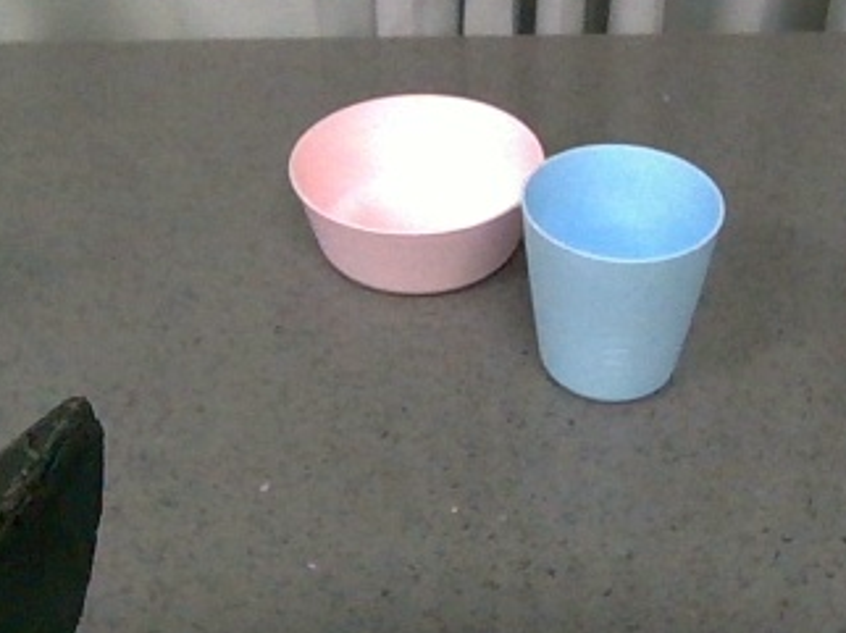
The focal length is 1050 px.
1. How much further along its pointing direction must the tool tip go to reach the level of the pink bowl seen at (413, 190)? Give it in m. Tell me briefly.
0.396m.
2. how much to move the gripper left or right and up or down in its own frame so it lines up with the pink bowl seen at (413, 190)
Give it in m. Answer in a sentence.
Move the gripper 0.025m left and 0.205m down.
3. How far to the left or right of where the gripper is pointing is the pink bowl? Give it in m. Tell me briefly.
0.025m left, roughly.
